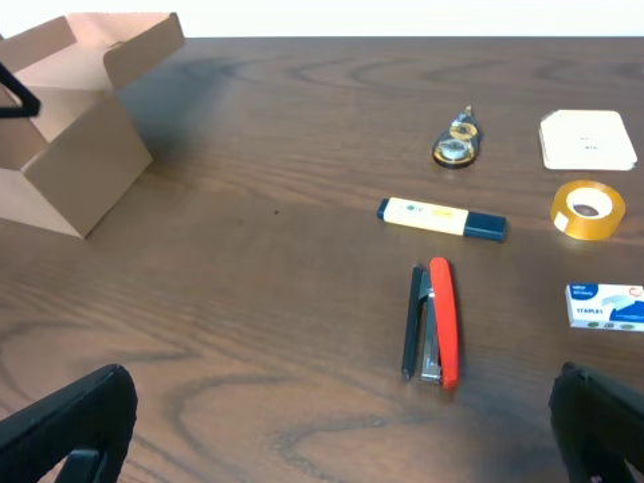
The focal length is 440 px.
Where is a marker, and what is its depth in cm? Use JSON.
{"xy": [401, 212], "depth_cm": 40.8}
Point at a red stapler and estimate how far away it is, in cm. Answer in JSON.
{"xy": [431, 289], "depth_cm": 34.7}
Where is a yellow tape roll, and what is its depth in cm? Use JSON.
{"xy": [589, 207], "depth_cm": 37.4}
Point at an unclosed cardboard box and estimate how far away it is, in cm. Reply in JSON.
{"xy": [40, 172], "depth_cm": 41.3}
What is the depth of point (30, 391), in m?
0.367
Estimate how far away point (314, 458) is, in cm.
30.0
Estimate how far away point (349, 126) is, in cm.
52.6
